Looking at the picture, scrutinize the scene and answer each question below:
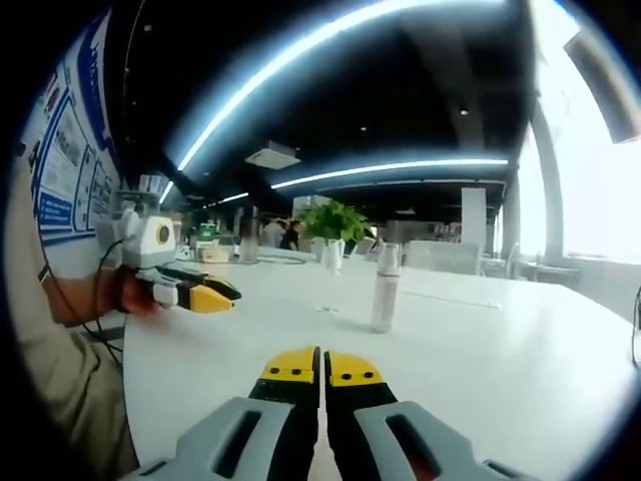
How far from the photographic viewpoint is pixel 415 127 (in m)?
2.686

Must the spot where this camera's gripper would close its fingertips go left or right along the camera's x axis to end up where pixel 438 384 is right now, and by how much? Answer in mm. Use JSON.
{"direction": "right", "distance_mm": 88}

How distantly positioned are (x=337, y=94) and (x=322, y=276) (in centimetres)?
258.3

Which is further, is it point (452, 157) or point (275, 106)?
point (452, 157)

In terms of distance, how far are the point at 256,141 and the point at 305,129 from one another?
101.2cm

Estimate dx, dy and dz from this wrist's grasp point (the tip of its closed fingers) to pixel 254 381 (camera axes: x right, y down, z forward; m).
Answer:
(-0.074, 0.058, 0.018)

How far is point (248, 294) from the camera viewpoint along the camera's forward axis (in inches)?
16.10

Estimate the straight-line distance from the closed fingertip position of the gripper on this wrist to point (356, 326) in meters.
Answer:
0.178

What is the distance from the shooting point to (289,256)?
128.6 centimetres

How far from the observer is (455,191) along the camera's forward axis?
4.866 metres

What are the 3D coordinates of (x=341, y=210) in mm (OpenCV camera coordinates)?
(56, -167, 974)

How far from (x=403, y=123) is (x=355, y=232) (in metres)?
2.629

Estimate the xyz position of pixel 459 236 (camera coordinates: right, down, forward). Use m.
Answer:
(3.429, -0.263, 4.852)

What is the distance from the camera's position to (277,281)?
1.877 feet

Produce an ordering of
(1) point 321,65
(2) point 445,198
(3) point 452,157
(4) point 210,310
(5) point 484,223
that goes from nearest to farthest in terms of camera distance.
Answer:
1. (4) point 210,310
2. (1) point 321,65
3. (3) point 452,157
4. (5) point 484,223
5. (2) point 445,198

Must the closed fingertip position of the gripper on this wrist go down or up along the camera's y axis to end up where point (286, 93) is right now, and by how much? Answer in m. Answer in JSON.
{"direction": "up", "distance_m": 2.086}

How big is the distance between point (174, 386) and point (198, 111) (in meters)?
3.729

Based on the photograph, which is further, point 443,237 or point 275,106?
point 443,237

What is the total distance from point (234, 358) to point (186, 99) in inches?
141.23

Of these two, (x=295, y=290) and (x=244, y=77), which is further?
(x=244, y=77)

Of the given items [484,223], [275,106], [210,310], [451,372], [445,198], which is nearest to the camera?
[451,372]

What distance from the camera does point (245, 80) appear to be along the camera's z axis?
1.920 meters

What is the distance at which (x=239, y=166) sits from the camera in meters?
4.388

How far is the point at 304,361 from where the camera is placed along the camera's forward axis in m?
0.086

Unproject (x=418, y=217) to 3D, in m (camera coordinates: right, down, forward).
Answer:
(2.341, -0.763, 5.212)

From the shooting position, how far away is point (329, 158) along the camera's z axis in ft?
13.178

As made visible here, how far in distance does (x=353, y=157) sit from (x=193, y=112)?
10.054 ft
